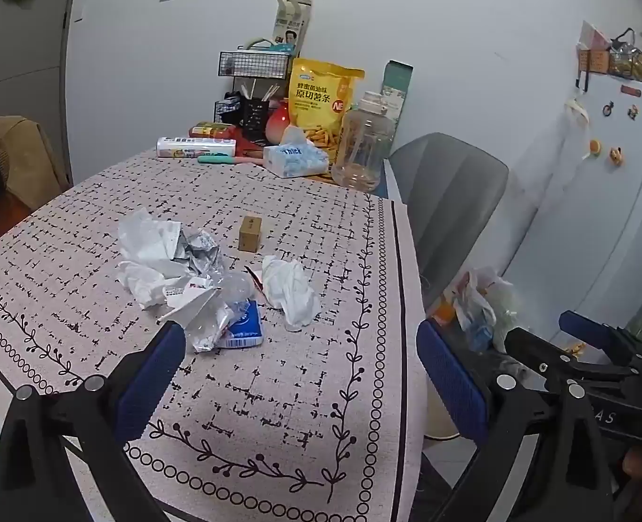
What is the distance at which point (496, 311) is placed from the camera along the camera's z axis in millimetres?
955

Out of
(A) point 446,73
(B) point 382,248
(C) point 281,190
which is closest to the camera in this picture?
(B) point 382,248

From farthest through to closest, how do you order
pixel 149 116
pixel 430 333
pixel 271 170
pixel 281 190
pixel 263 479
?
pixel 149 116 → pixel 271 170 → pixel 281 190 → pixel 263 479 → pixel 430 333

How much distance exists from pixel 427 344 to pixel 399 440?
0.598ft

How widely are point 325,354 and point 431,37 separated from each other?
1.077 metres

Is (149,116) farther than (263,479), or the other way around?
(149,116)

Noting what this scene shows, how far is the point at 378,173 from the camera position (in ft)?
2.176

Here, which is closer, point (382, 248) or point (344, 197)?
point (382, 248)

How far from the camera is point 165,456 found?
165 millimetres

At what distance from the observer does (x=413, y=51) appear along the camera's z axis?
0.799 m

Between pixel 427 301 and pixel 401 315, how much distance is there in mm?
520

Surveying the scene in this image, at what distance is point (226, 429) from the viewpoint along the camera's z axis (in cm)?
20.2

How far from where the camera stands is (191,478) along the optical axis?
158mm

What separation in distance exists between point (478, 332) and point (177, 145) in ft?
3.838

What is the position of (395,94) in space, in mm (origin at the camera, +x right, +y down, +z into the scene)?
(265, -558, 846)

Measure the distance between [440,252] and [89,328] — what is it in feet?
2.848

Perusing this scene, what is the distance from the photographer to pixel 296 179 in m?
0.634

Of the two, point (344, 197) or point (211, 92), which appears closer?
point (344, 197)

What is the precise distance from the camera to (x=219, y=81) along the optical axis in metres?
0.964

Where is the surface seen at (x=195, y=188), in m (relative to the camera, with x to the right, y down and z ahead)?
(-0.241, -0.139, 0.511)

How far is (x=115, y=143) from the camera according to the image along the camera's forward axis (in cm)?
117.4

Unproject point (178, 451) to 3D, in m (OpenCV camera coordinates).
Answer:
(-0.108, 0.154, 0.173)

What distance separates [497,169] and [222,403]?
860 mm
